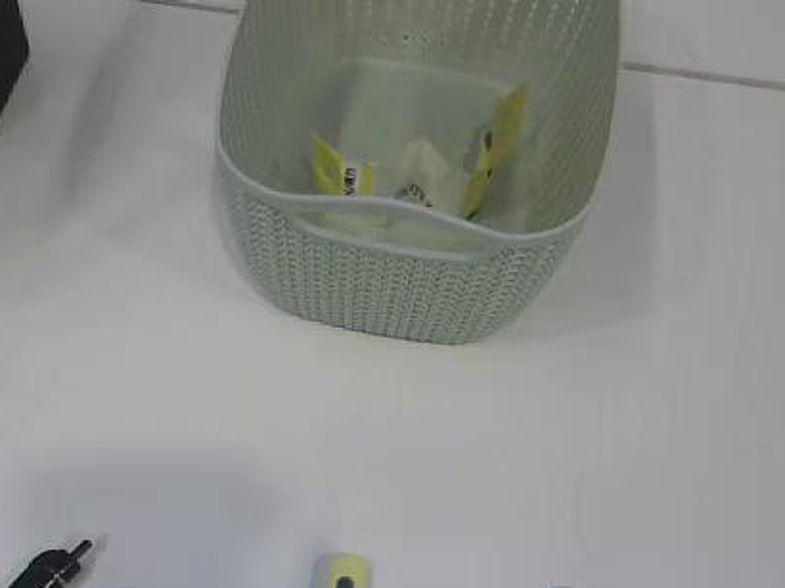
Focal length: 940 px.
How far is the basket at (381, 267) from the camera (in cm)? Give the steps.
True span ≈ 15.0 cm
Edges: (221, 171), (598, 171)
Apparent span = 598 - 221 = 377 px
Depth = focal length · true span / apparent span = 940 · 15.0 / 377 = 37.4 cm
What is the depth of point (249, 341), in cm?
41.8
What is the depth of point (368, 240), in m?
0.35
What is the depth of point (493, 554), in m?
0.37
